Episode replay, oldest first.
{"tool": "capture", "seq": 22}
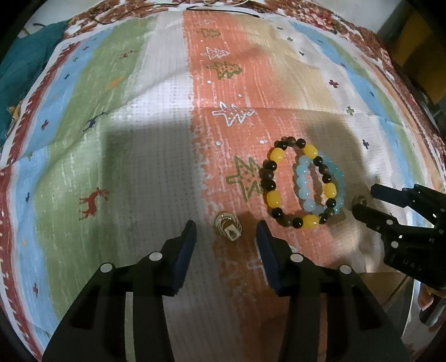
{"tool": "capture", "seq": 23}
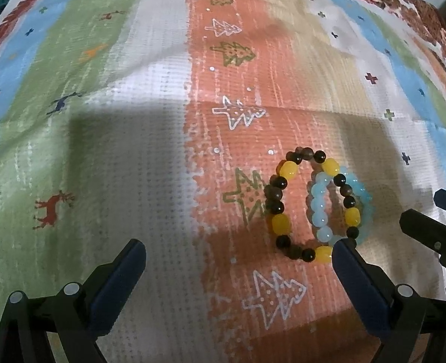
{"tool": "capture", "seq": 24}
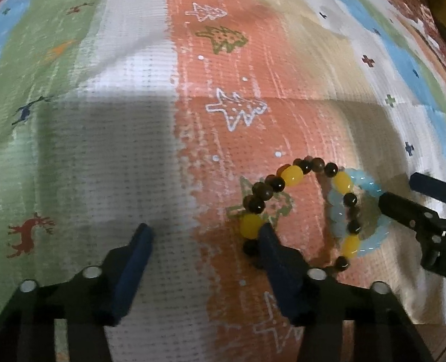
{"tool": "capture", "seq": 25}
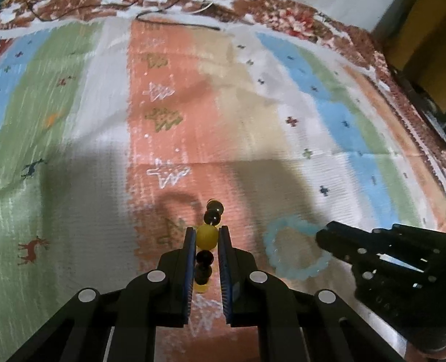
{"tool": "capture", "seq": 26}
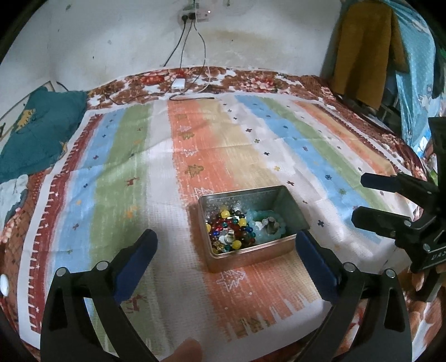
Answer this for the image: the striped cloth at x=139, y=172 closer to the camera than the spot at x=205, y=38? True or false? True
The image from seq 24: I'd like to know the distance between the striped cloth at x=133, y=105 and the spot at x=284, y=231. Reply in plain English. Just about 12.1cm.
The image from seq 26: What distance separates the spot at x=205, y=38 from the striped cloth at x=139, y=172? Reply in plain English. roughly 95.4cm
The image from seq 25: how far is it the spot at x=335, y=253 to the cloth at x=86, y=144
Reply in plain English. It comes to 25.0cm.
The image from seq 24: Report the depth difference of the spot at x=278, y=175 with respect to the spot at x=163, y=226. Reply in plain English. That's about 2.1cm.
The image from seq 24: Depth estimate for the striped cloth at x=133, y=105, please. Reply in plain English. Approximately 13.4cm.
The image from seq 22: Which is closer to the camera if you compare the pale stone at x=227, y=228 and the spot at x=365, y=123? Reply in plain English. Looks like the pale stone at x=227, y=228.
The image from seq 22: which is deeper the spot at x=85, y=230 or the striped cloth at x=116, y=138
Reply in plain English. It's the striped cloth at x=116, y=138.
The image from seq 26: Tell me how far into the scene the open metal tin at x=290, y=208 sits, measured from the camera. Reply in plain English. Maybe 25.6cm.
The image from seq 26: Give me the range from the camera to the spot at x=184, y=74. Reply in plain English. Approximately 85.0cm.
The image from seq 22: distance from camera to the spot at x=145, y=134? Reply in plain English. It's roughly 14.0cm from the lens.
